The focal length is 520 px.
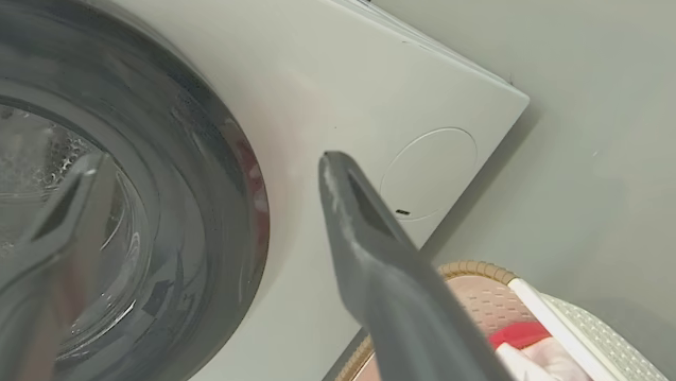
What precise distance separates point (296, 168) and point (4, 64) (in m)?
0.265

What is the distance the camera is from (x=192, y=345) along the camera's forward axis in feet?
1.703

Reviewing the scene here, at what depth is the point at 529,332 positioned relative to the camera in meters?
0.471

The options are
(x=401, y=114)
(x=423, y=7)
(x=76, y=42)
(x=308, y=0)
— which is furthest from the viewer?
(x=423, y=7)

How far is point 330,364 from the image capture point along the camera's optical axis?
0.694m

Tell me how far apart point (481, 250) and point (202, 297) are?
31.4 centimetres

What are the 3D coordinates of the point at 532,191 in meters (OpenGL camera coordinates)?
(0.197, 0.000, -0.587)

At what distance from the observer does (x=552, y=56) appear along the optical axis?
599 millimetres

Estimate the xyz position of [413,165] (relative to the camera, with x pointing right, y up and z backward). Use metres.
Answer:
(0.075, 0.027, -0.559)

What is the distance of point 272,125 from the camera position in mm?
458

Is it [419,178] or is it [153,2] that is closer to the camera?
[153,2]

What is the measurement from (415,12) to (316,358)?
0.506 m

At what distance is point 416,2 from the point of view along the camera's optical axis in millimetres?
790

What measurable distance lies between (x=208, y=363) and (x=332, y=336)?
0.513 feet

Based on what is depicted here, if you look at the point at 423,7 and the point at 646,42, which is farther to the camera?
the point at 423,7

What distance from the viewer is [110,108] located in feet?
1.229

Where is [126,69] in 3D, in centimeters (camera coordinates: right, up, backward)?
(-15.1, 8.7, -35.3)

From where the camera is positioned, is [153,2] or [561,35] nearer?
[153,2]

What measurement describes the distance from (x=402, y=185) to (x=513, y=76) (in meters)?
0.195

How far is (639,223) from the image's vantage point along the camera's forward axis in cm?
49.9

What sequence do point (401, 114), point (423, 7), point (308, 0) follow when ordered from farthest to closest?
point (423, 7)
point (401, 114)
point (308, 0)

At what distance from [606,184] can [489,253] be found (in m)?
0.137

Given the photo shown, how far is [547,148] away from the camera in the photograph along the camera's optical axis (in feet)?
1.912
